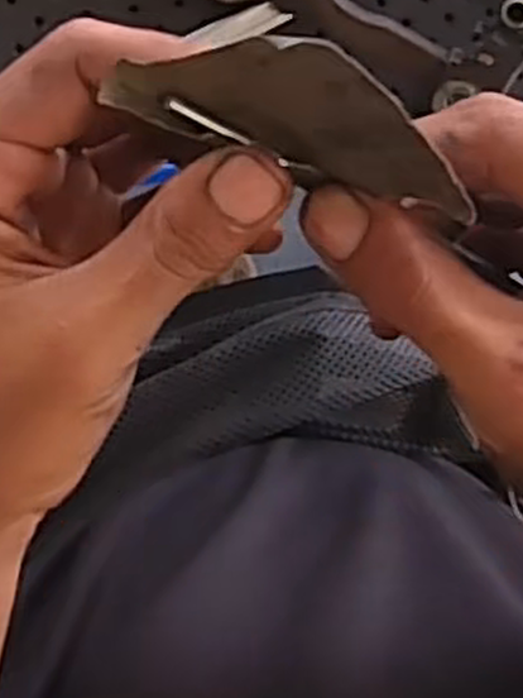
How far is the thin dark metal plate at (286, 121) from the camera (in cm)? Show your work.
Edge pixels: (105, 80), (475, 221)
Real span ≈ 8.7 cm
Span in pixels = sqrt((475 - 105)^2 + (221 - 80)^2) = 396 px
Focal length ≈ 970 px
Distance = focal length * real span / span in pixels = 970 * 8.7 / 396 = 21.3 cm
